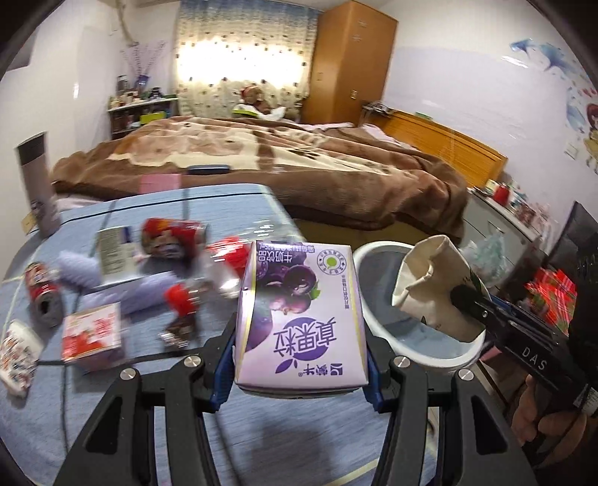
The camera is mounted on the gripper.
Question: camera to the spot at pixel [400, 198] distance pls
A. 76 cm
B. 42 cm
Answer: A

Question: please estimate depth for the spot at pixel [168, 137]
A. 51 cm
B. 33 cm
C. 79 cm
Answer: C

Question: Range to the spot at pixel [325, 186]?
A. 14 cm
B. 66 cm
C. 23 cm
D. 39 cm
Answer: B

